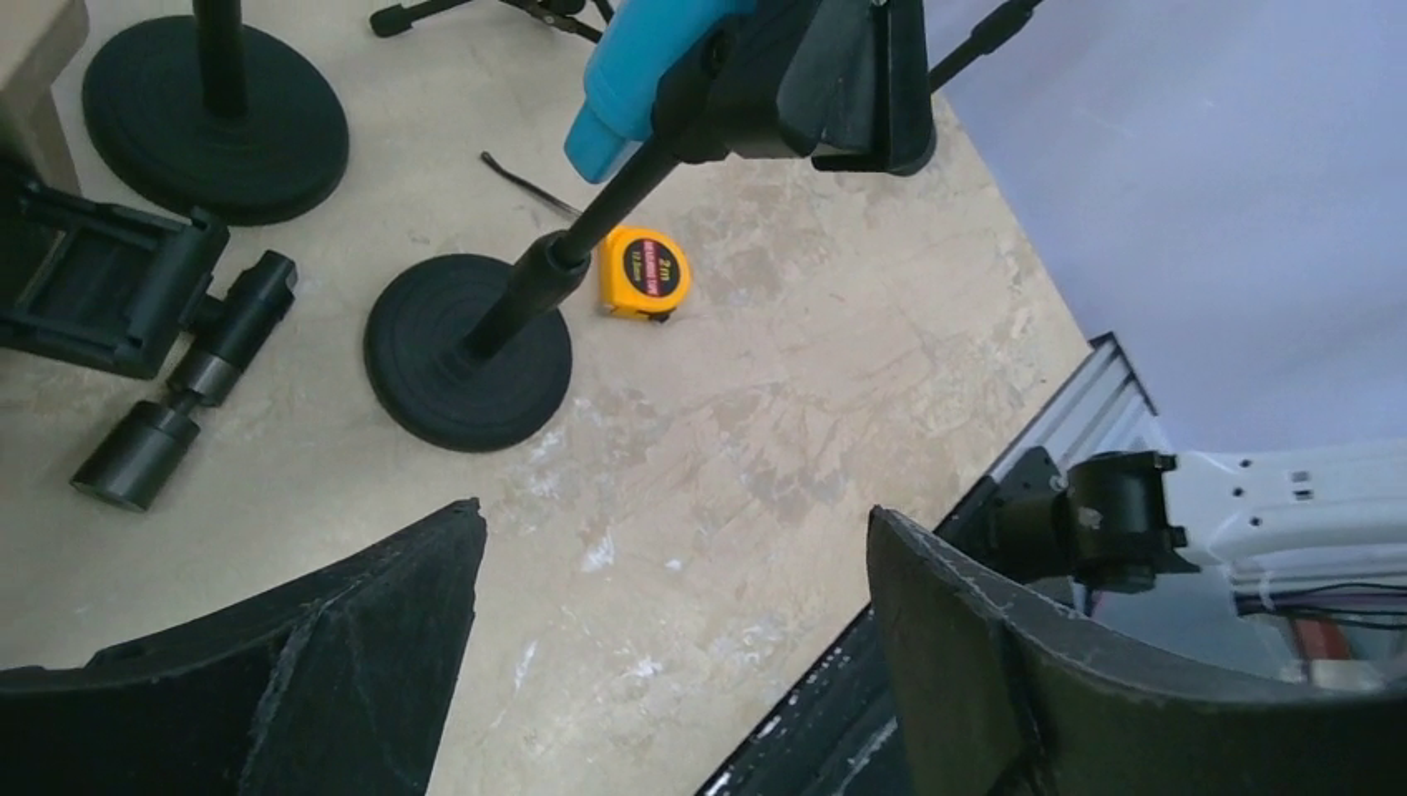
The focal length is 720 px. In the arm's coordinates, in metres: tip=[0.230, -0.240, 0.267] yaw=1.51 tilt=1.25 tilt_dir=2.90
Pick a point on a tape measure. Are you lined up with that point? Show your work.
Tape measure: pixel (642, 266)
Going straight down, the gripper lands at: (454, 609)
Error right in the image ≈ 0.082 m
Error up in the image ≈ 0.208 m
Image right, in the arm's axes = (cos(yaw), sin(yaw)) = (cos(1.51), sin(1.51)) = (0.061, 0.998)
Image up, in the arm's axes = (-sin(yaw), cos(yaw)) = (-0.998, 0.061)
Move = error right × image right + error up × image up = 0.082 × (0.061, 0.998) + 0.208 × (-0.998, 0.061) = (-0.203, 0.095) m
Target = tip + move = (0.230, -0.240) + (-0.203, 0.095) = (0.027, -0.145) m
Length of the move = √((-0.203)² + 0.095²) = 0.224 m
Lined up (within 0.02 m)? 0.224 ≥ 0.02, so no
